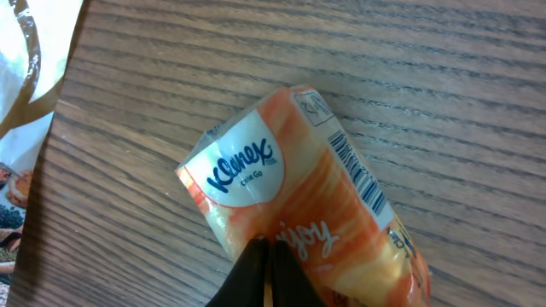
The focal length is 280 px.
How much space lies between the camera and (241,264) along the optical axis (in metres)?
0.073

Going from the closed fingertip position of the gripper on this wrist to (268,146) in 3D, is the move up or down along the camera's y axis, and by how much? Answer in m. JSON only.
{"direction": "up", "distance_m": 0.037}

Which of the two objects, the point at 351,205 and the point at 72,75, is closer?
the point at 351,205

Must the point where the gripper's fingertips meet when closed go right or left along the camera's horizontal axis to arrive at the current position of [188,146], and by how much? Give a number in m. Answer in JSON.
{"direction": "left", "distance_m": 0.035}

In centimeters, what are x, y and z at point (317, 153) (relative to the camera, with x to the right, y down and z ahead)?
(1.5, 0.0, 8.5)

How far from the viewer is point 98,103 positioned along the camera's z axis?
0.403 feet

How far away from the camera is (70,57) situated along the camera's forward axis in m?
0.124

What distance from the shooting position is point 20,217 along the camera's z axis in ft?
0.386

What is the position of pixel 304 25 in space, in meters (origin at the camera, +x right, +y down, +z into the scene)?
(0.013, -0.050, 0.108)

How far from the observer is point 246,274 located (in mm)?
68

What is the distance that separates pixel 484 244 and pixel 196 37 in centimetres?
13.7

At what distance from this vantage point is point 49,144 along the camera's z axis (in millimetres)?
127

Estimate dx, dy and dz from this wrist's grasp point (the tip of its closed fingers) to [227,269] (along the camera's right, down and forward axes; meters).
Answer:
(-0.018, 0.014, 0.021)

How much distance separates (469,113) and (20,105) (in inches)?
7.12

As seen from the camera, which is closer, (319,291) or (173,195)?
(319,291)

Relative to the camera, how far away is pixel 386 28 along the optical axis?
0.104m

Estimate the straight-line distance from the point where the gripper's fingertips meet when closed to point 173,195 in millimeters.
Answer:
50

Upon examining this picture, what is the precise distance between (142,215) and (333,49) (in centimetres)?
10.6

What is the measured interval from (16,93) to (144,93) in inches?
2.12

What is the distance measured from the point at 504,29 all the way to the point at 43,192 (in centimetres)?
20.2

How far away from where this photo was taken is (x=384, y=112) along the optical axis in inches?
4.11

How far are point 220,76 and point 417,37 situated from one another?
0.077m

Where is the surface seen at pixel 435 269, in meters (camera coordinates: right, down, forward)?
(0.062, 0.044, 0.103)

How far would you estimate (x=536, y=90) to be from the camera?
0.317 feet
